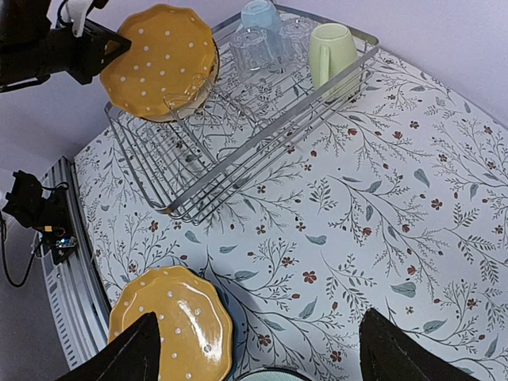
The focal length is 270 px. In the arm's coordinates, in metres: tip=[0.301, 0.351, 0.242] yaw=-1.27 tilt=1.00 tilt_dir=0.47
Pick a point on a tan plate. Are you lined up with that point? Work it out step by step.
Tan plate: pixel (194, 321)
Where the gripper would land if it went straight down: (308, 330)
Error right in the image ~ -0.132 m
Error up in the image ~ 0.012 m
Image right, in the arm's axes = (cos(yaw), sin(yaw)) = (cos(-1.27), sin(-1.27)) = (0.296, -0.955)
Image up, in the arm's axes = (-sin(yaw), cos(yaw)) = (0.955, 0.296)
Move = error right * image right + error up * image up = -0.132 * (0.296, -0.955) + 0.012 * (0.955, 0.296) = (-0.028, 0.130) m
New position = tip + move = (0.301, 0.351) + (-0.028, 0.130) = (0.273, 0.481) m
Distance to move = sqrt((-0.028)**2 + 0.130**2) = 0.133 m
Lined up (within 0.02 m)? 0.133 >= 0.02, so no
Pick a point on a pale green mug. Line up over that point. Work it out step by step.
Pale green mug: pixel (332, 51)
Where the gripper would land if it went straight down: (308, 330)
Error right in the image ~ 0.086 m
Error up in the image ~ 0.336 m
Image right, in the arm's axes = (cos(yaw), sin(yaw)) = (cos(-1.27), sin(-1.27)) = (0.296, -0.955)
Image up, in the arm's axes = (-sin(yaw), cos(yaw)) = (0.955, 0.296)
Move = error right * image right + error up * image up = 0.086 * (0.296, -0.955) + 0.336 * (0.955, 0.296) = (0.346, 0.017) m
New position = tip + move = (0.301, 0.351) + (0.346, 0.017) = (0.647, 0.368) m
Distance to move = sqrt(0.346**2 + 0.017**2) = 0.346 m
Lined up before moving (within 0.02 m)? 0.346 >= 0.02, so no
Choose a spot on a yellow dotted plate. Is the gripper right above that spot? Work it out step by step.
Yellow dotted plate: pixel (171, 49)
Where the gripper would land if it went straight down: (308, 330)
Error right in the image ~ -0.156 m
Error up in the image ~ 0.394 m
Image right, in the arm's axes = (cos(yaw), sin(yaw)) = (cos(-1.27), sin(-1.27)) = (0.296, -0.955)
Image up, in the arm's axes = (-sin(yaw), cos(yaw)) = (0.955, 0.296)
Move = error right * image right + error up * image up = -0.156 * (0.296, -0.955) + 0.394 * (0.955, 0.296) = (0.330, 0.266) m
New position = tip + move = (0.301, 0.351) + (0.330, 0.266) = (0.631, 0.617) m
Distance to move = sqrt(0.330**2 + 0.266**2) = 0.424 m
Lined up (within 0.02 m)? 0.424 >= 0.02, so no
